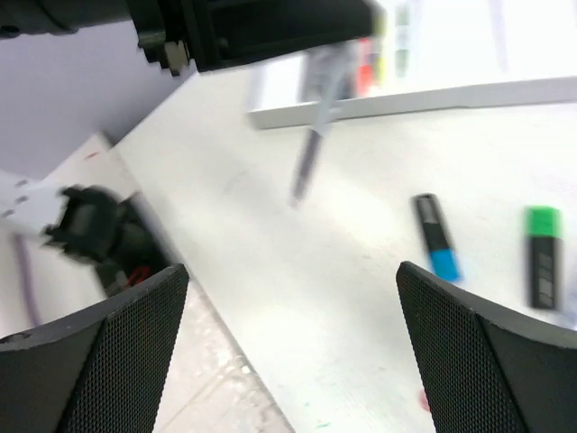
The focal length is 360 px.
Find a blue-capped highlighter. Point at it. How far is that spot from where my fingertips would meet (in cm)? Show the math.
Where the fingertips would meet: pixel (292, 264), depth ≈ 14.9 cm
Blue-capped highlighter: pixel (427, 209), depth ≈ 40.5 cm
Forward = object depth − fingertip depth = 40.5 − 14.9 = 25.6 cm
Right of the fingertips ≈ 15.3 cm
Down from the fingertips ≈ -3.2 cm
Total distance = √(forward² + right² + down²) = √(25.6² + 15.3² + (-3.2)²) = 30.0 cm
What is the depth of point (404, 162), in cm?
45.2
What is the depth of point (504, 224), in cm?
38.4
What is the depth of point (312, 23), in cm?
16.5
